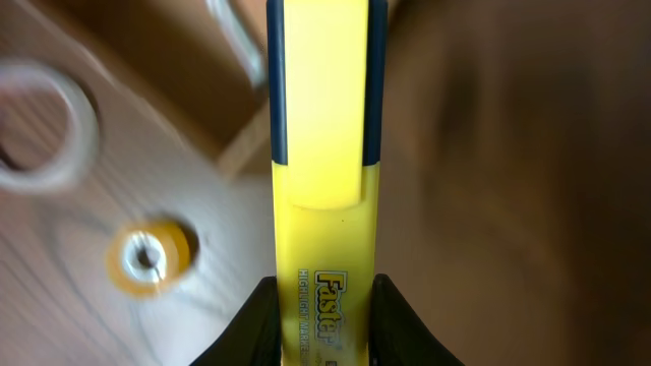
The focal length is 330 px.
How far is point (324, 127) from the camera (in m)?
0.065
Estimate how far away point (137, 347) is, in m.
0.257
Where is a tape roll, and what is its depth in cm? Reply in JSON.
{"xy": [148, 254], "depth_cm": 25.5}
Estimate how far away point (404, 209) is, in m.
0.253
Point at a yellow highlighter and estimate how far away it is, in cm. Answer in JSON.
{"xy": [327, 32], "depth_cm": 6.0}
